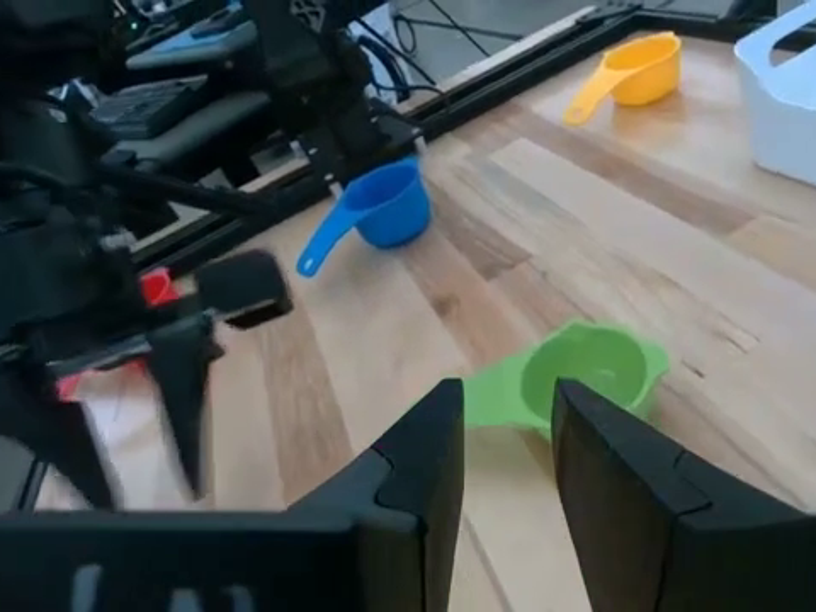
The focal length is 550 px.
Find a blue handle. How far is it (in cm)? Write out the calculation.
Position in the image: (342, 218)
Edge pixels: (298, 268), (350, 210)
Apparent size = √((350 - 298)² + (268 - 210)²) = 78 px
Physical size ≈ 6.5 cm
Depth = focal length · physical size / apparent size = 550 · 6.5 / 78 = 45.8 cm
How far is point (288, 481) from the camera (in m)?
0.33
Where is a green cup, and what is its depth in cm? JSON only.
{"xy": [592, 354], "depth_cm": 29.0}
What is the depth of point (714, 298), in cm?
31.6
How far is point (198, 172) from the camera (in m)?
0.89
